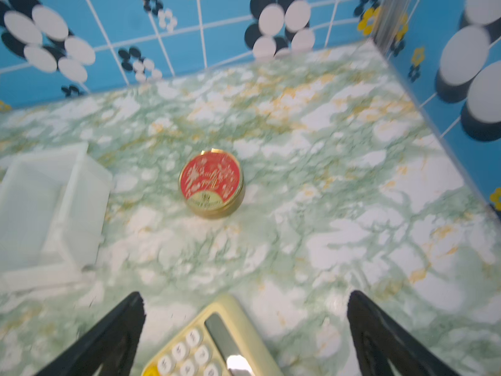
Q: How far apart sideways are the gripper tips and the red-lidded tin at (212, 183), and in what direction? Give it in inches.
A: 1.5 left
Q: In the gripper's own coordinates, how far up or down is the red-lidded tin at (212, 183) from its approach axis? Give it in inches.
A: 2.0 down
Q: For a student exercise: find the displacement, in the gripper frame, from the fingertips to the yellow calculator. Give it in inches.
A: 0.9 left, 6.5 down and 2.7 forward
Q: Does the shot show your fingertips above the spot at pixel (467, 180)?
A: no
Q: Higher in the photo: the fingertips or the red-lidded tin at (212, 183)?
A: the red-lidded tin at (212, 183)
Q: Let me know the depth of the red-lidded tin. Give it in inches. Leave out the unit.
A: 12.1
